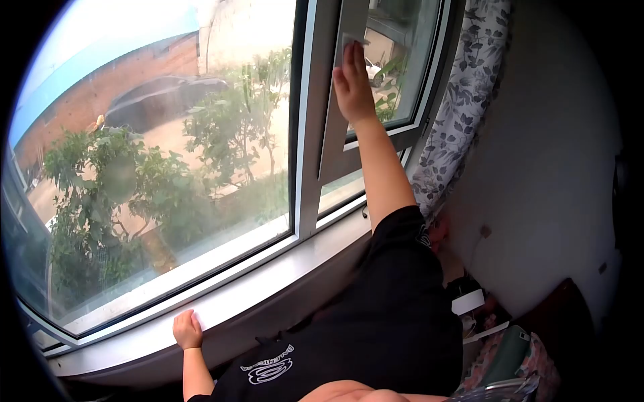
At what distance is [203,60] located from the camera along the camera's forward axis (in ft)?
15.350

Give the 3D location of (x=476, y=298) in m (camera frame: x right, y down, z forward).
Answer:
(0.719, 0.432, 0.628)

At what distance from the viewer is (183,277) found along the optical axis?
1.772 ft

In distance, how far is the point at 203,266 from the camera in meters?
0.572

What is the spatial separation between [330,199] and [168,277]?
0.717 metres

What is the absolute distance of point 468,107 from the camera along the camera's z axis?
1.204 feet

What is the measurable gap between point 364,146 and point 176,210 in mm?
1292

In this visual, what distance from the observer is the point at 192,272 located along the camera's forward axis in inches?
21.70

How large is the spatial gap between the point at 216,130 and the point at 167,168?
1.667ft

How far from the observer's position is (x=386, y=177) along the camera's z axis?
339 mm

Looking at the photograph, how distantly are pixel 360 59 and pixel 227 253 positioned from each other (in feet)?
2.175

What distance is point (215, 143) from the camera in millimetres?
1463

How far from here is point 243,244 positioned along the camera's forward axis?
2.201 feet

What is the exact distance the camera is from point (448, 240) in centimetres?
127.3

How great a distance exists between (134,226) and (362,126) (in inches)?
83.63

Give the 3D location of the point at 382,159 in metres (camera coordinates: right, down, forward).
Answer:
(0.118, -0.073, 0.338)

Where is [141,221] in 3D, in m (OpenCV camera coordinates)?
(-1.615, 0.189, 1.396)
